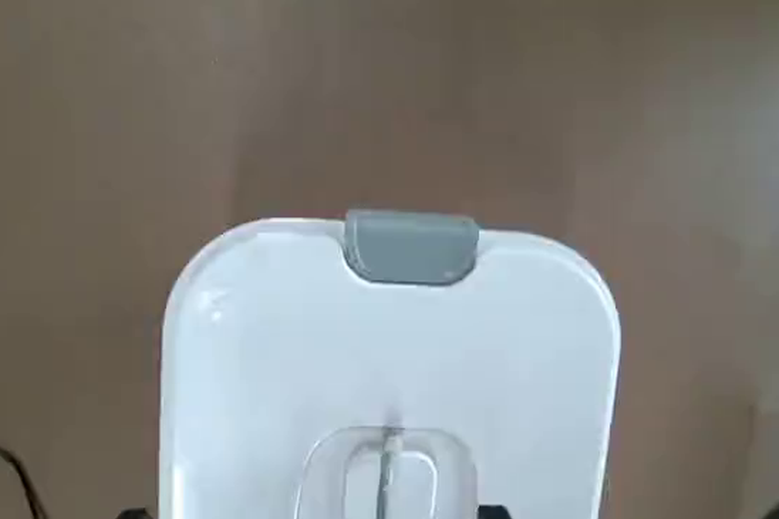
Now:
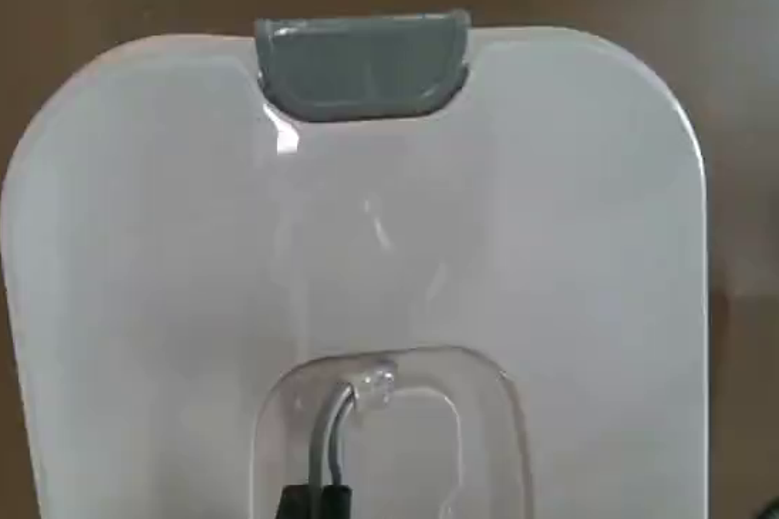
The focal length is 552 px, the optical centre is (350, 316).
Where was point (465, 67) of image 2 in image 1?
[474, 260]
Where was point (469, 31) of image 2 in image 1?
[480, 235]
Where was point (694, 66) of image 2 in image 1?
[728, 197]
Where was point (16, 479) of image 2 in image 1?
[129, 493]
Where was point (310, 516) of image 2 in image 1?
on the gripper
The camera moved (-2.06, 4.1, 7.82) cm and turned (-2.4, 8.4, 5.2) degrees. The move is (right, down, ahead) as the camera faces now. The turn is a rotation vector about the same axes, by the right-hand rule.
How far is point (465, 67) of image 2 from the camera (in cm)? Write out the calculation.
In image 1: (474, 260)
Lens distortion: small
Without the rotation = (474, 260) rotated by (2.4, -8.4, -5.2) degrees = (385, 231)
Disparity in y = 231 − 67 = 164 px
Pixels from centre = 231 − 316 = -85 px
Depth = (focal length × move down − pixels from centre × move ahead) / disparity = (552 × 4.1 − (-85) × 7.82) / 164 = (2263.2 − (-664.7)) / 164 = 2927.9 / 164 = 17.9 cm
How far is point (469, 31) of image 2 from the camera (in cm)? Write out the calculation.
In image 1: (480, 235)
Lens distortion: small
Without the rotation = (480, 235) rotated by (2.4, -8.4, -5.2) degrees = (389, 206)
Disparity in y = 206 − 31 = 175 px
Pixels from centre = 206 − 316 = -110 px
Depth = (focal length × move down − pixels from centre × move ahead) / disparity = (552 × 4.1 − (-110) × 7.82) / 175 = (2263.2 − (-860.2)) / 175 = 3123.4 / 175 = 17.8 cm
